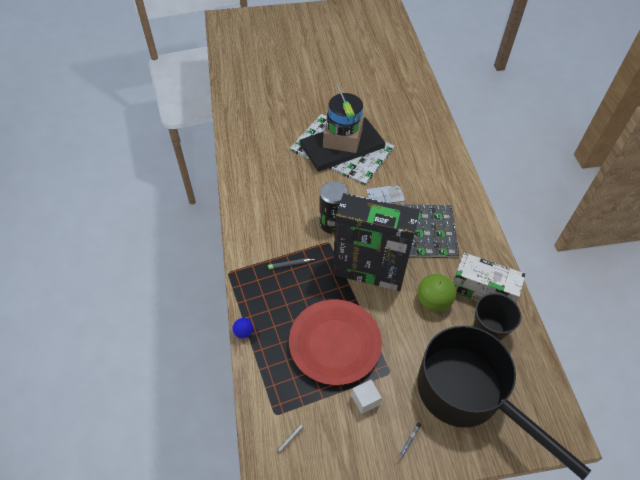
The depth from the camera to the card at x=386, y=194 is 1.4 m.
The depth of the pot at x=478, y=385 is 1.1 m.
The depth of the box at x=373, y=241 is 1.1 m.
